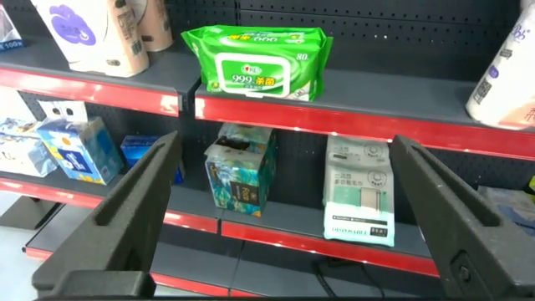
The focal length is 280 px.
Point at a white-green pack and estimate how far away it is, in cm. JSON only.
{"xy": [359, 196], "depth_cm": 69.7}
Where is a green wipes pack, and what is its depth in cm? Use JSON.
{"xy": [254, 62], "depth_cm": 39.9}
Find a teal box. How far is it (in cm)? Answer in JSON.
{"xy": [242, 170], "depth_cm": 62.1}
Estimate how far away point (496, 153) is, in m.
0.41
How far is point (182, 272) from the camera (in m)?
0.95
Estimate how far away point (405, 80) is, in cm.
50.6
